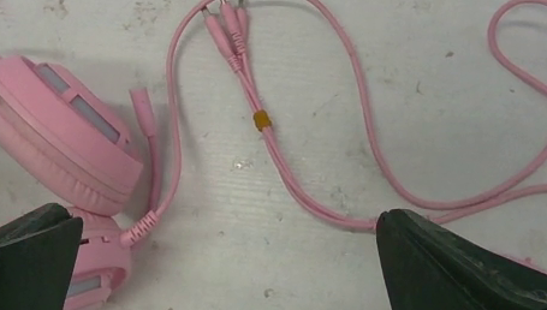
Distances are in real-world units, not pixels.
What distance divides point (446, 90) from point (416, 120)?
2.6 cm

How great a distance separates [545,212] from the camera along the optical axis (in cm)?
31.0

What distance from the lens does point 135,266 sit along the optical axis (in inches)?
12.86

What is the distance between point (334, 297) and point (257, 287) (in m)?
0.046

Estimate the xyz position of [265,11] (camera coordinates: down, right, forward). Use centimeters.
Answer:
(-9.7, -0.6, 35.1)

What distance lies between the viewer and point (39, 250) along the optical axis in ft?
0.378

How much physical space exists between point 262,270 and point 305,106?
4.20 inches

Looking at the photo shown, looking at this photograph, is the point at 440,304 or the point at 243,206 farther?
the point at 243,206

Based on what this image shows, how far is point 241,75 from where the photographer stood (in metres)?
0.337

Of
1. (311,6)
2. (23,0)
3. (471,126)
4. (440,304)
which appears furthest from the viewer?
(23,0)

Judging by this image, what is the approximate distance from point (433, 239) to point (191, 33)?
0.277 meters

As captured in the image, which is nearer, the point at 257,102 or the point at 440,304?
the point at 440,304

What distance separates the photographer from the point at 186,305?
31.9 centimetres

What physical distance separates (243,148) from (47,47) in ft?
0.534

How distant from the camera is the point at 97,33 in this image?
0.361 m

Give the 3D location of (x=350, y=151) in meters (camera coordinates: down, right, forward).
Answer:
(-0.002, 0.047, 0.328)

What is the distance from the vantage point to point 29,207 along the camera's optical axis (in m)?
0.341

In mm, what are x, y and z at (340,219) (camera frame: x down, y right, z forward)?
(37, 38, 307)

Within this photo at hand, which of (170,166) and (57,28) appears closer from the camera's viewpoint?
(170,166)

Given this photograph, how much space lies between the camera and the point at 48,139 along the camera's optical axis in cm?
25.3

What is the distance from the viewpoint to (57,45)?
36.2 centimetres

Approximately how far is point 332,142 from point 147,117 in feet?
0.399

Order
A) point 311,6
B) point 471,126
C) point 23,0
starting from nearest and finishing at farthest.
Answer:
point 471,126, point 311,6, point 23,0
